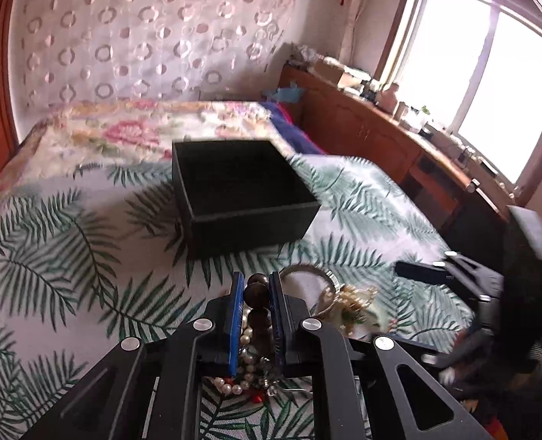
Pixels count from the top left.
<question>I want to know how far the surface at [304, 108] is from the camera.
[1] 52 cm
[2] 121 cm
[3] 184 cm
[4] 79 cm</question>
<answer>3</answer>
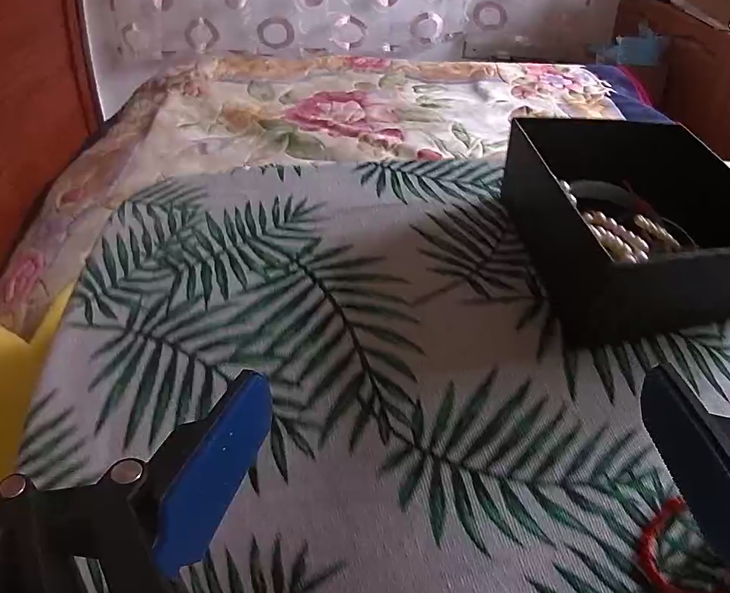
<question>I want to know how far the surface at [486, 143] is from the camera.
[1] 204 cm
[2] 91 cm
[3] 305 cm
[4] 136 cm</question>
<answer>2</answer>
